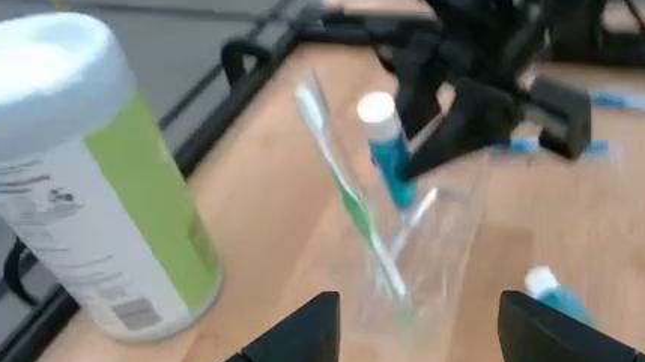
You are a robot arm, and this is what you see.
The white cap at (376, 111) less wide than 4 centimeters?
Yes.

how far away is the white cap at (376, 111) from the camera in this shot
Approximately 11.3 inches.

